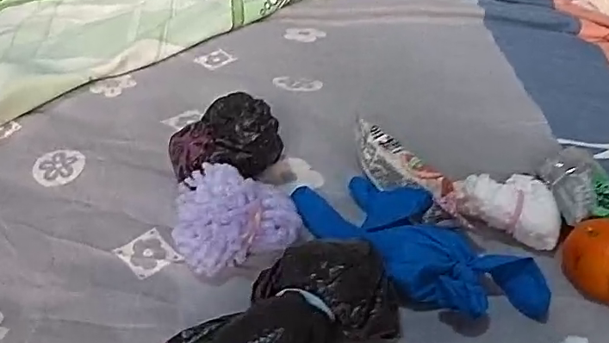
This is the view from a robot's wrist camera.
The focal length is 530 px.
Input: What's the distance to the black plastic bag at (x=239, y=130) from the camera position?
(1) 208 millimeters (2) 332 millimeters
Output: (2) 332 millimeters
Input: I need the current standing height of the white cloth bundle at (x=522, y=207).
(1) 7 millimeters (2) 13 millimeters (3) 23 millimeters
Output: (3) 23 millimeters
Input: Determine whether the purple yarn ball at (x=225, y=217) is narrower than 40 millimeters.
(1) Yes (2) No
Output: (2) No
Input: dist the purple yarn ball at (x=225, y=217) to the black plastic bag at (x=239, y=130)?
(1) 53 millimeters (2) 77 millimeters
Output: (2) 77 millimeters
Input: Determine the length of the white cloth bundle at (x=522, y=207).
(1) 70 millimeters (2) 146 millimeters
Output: (1) 70 millimeters
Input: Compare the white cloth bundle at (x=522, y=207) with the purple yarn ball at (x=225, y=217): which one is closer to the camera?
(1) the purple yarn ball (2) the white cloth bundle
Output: (1) the purple yarn ball
